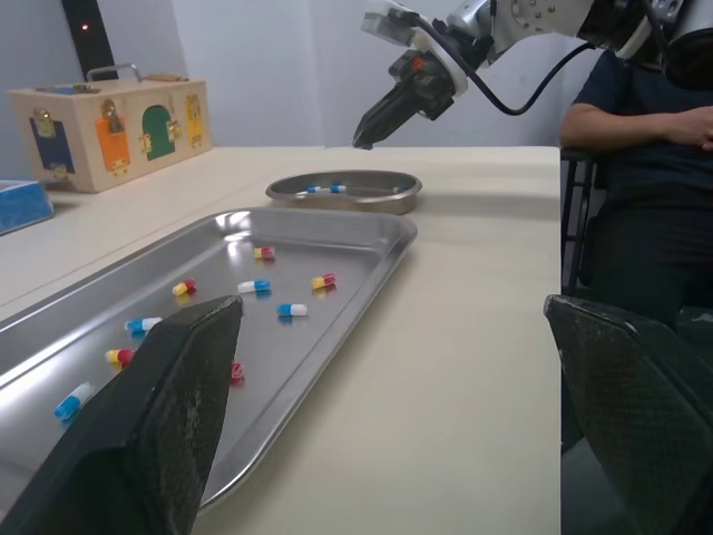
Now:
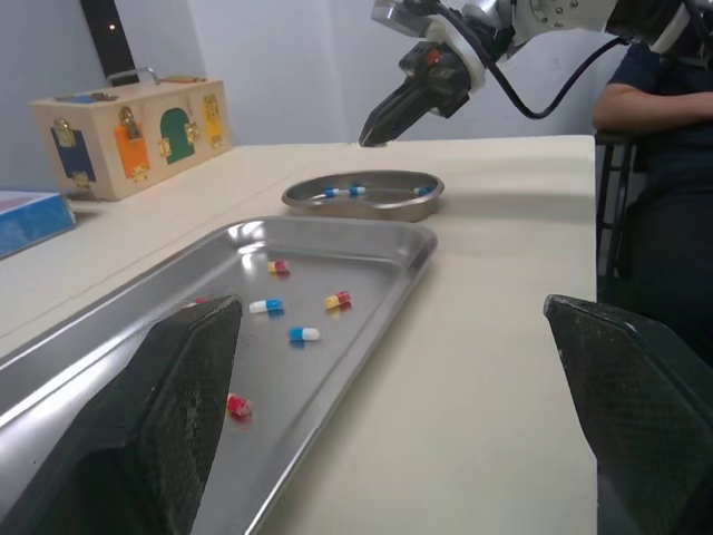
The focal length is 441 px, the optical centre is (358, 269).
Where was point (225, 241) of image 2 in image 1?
[211, 229]
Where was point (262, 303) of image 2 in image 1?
[250, 284]
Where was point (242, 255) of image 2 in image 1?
[228, 243]
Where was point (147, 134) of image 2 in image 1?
[129, 129]
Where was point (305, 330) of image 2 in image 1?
[293, 306]
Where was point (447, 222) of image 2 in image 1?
[424, 217]
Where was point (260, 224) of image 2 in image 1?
[246, 214]
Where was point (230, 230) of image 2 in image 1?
[217, 218]
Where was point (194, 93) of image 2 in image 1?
[177, 91]
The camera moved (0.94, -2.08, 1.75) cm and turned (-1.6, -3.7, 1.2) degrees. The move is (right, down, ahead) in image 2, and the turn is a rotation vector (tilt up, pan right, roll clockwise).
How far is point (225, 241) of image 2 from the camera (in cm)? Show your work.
In image 1: (211, 229)
Lens distortion: small
Without the rotation = (211, 229) rotated by (1.6, 3.7, -1.2) degrees = (241, 220)
Disparity in y = 220 − 241 = -21 px
Pixels from centre = 220 − 269 = -49 px
Depth = (focal length × move down − pixels from centre × move ahead) ÷ disparity = (441 × (-2.08) − (-49) × 1.75) ÷ (-21) = (-917.28 − (-85.75)) ÷ (-21) = -831.53 ÷ (-21) = 39.6 cm
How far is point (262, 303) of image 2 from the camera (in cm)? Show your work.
In image 1: (250, 284)
Lens distortion: small
Without the rotation = (250, 284) rotated by (1.6, 3.7, -1.2) degrees = (280, 273)
Disparity in y = 273 − 303 = -30 px
Pixels from centre = 273 − 269 = 4 px
Depth = (focal length × move down − pixels from centre × move ahead) ÷ disparity = (441 × (-2.08) − 4 × 1.75) ÷ (-30) = (-917.28 − 7) ÷ (-30) = -924.28 ÷ (-30) = 30.8 cm
